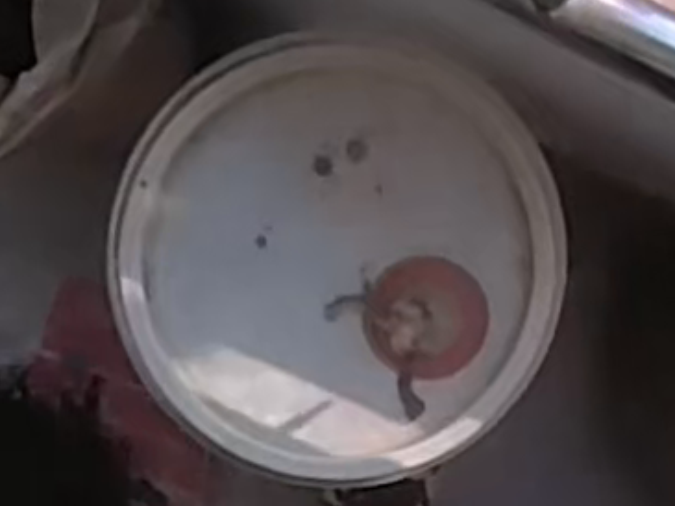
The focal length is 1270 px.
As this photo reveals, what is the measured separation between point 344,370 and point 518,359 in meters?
0.121

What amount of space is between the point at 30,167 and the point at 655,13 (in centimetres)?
81.0

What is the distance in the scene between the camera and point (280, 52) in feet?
2.868

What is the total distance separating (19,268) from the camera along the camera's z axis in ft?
4.165

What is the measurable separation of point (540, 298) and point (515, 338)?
1.32 inches

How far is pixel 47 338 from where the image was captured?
122.5cm

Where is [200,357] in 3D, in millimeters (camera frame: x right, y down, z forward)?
(-95, 73, 886)

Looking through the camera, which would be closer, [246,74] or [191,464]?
[246,74]

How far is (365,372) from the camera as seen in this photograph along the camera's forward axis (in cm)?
87.2

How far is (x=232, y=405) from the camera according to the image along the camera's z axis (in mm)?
883

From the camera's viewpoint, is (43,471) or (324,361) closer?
(324,361)

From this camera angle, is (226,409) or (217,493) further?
(217,493)

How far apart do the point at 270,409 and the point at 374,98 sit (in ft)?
0.742

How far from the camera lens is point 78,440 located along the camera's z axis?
1228 millimetres

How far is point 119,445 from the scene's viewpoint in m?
1.227

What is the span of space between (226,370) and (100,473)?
39.5cm

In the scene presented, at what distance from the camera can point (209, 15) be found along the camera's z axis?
1101 millimetres

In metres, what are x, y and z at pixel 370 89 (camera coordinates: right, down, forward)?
(0.023, -0.112, 0.867)

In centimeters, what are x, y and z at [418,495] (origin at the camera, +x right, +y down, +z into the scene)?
(7.4, 22.3, 115.2)

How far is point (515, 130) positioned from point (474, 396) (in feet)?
0.609

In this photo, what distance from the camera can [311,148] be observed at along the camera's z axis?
87.6 cm
